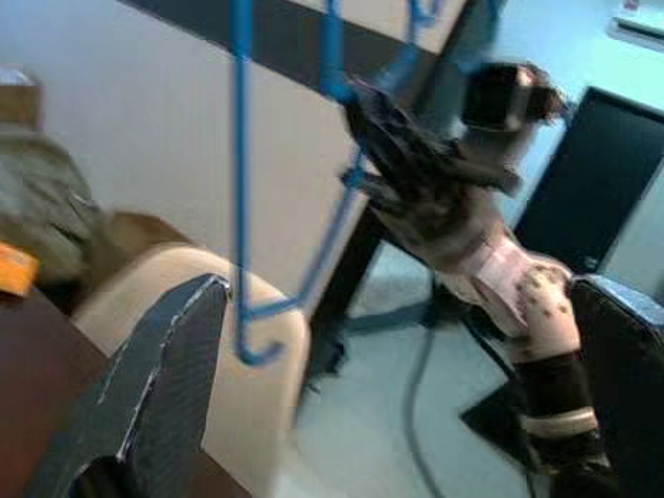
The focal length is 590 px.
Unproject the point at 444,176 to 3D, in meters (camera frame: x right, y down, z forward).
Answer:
(0.065, -0.042, 0.336)

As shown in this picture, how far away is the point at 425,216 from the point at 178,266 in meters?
0.491

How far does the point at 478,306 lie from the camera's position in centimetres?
38.9

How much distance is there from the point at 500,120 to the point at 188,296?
294 mm

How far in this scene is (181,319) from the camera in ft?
0.292

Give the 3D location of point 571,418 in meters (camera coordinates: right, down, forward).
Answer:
(0.143, 0.102, 0.348)

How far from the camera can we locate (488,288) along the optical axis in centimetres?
37.4

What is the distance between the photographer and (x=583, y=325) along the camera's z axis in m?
0.106

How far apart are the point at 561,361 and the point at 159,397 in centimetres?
32.6

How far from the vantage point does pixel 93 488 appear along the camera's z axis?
0.068 meters

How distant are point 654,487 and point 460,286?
30.4cm

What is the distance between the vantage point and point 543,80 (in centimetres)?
34.4

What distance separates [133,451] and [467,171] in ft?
0.964

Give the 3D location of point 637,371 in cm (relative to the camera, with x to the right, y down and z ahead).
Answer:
(4.6, 1.8, 8.6)

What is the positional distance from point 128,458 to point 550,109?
33.7 centimetres

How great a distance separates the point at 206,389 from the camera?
10.0 centimetres

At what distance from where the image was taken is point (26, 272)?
0.680m

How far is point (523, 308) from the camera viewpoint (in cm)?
36.7
